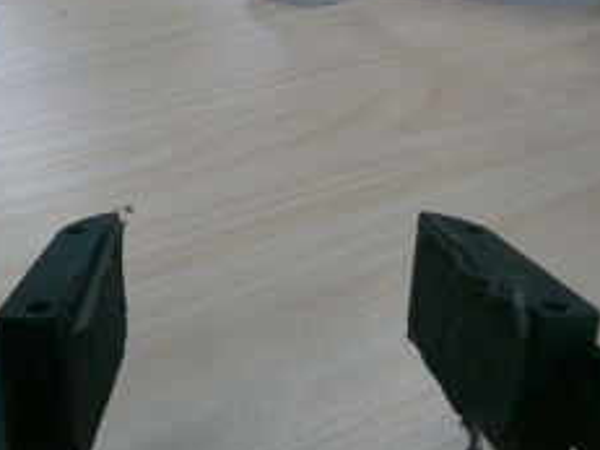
Seen from the camera, the point at 224,68 lies at a depth of 24.5 cm.
Seen from the camera, the point at 367,84 lies at a depth of 25.0 cm.
Seen from the camera, the point at 583,399 lies at a depth of 7.4 cm.
Seen from the camera, the point at 229,284 lies at a depth of 15.8 cm.
